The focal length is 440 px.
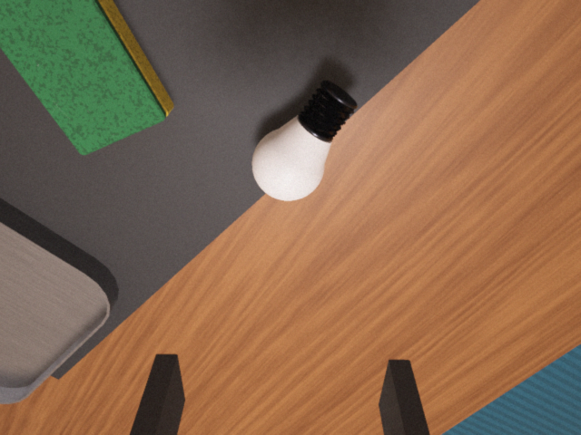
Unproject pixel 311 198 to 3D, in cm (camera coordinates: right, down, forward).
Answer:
(1.5, -1.4, 31.5)

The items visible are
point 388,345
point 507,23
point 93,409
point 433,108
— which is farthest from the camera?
point 93,409

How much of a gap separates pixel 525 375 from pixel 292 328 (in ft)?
0.747

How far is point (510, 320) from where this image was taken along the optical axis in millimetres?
375

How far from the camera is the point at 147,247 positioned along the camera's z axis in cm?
34.4

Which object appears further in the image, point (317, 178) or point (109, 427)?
point (109, 427)

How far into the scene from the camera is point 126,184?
31.3 centimetres

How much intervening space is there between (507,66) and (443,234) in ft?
0.407

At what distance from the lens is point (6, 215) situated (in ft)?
1.043

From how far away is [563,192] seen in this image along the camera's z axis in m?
0.306

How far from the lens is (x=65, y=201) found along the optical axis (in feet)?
1.059

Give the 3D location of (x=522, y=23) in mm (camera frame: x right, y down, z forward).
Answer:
(131, -110, 247)

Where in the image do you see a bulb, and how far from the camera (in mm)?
[301,145], 251 mm

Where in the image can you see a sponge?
(83,68)

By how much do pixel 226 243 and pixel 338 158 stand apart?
111 mm

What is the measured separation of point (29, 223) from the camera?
32.7cm

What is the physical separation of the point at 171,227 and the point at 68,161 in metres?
0.084

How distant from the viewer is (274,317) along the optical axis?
38.2 centimetres

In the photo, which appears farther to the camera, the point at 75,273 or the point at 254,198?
the point at 75,273
